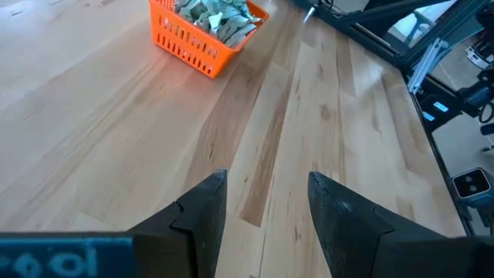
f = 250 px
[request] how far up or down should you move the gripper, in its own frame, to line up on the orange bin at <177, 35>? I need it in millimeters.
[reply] Move 72 mm up.
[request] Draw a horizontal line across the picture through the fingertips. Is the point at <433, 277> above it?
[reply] Nope.
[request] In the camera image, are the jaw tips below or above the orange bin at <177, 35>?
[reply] In the camera image, the jaw tips are below the orange bin at <177, 35>.
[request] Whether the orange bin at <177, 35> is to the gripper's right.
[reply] nope
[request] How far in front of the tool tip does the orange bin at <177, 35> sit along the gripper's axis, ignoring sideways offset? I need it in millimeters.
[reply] Estimated 209 mm.
